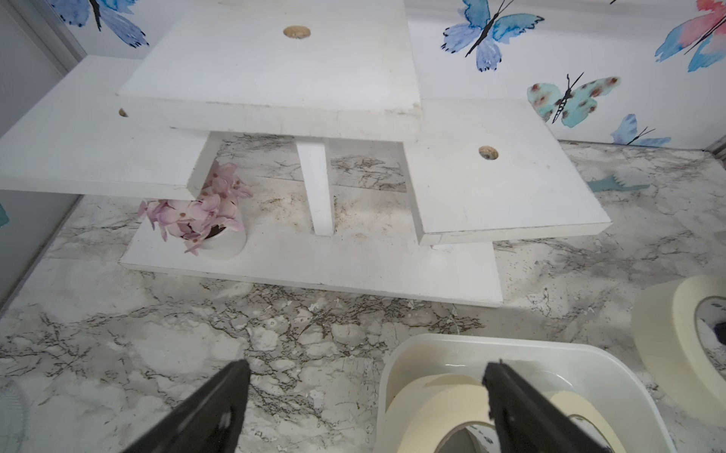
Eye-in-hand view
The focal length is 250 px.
| shift to point the fingers at the art tape roll located at 442,403 | Right by 49 mm / down by 78 mm. |
| the art tape roll located at 442,403 along-axis offset from the fingertips | 37 mm. |
